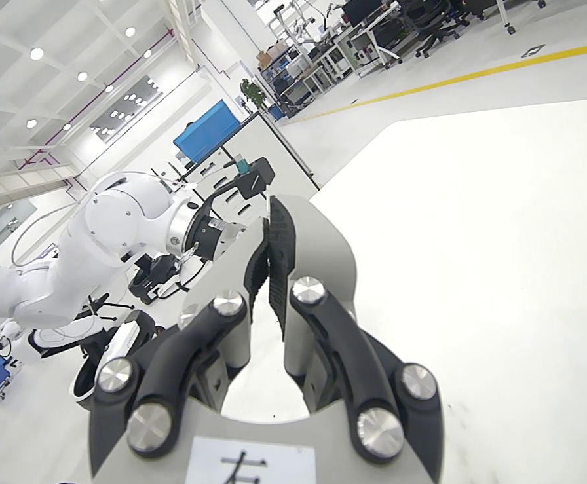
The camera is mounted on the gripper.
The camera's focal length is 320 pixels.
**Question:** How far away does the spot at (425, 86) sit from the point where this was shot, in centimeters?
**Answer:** Close to 315.9 cm.

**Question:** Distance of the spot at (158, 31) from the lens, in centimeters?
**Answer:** Around 553.3 cm.

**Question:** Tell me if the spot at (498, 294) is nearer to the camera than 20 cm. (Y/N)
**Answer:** N

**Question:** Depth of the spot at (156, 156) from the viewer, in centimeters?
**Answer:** The spot at (156, 156) sits about 568.0 cm away.

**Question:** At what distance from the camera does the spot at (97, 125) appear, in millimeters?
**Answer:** Around 5616 mm.

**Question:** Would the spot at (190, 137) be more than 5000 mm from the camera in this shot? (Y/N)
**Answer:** N

